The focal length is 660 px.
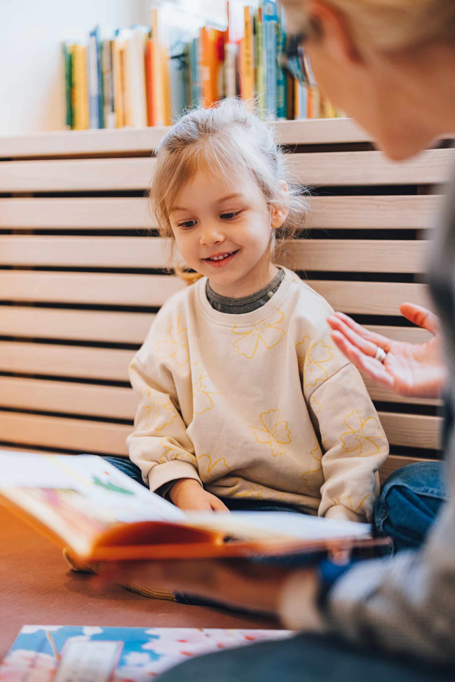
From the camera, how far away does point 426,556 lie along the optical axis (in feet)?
1.55

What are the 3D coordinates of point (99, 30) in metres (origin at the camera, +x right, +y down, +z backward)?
(-0.33, -0.79, -1.67)

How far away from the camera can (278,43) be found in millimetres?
1447

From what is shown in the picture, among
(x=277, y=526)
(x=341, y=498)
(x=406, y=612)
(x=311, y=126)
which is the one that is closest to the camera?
(x=406, y=612)

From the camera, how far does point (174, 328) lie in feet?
4.06

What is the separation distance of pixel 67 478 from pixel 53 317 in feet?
2.73

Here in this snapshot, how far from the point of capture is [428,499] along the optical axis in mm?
936

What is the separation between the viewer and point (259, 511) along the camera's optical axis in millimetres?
1095

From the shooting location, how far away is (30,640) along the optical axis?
0.88m

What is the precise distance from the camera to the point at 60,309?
1.53 metres

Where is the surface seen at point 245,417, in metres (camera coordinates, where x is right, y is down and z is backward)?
(0.03, 0.13, -1.15)

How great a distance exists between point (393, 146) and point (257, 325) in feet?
1.84

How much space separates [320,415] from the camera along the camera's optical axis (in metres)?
1.09

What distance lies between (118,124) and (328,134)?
67 centimetres

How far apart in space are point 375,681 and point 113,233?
1.19 m

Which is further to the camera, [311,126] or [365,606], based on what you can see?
[311,126]

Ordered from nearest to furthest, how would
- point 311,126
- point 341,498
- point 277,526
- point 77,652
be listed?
point 277,526 < point 77,652 < point 341,498 < point 311,126

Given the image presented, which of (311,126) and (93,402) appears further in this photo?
(93,402)

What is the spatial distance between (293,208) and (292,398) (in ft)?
1.14

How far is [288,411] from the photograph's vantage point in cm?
112

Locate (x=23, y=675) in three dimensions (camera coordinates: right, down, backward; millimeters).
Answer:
(-242, 396, -781)

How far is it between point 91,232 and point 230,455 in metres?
0.67
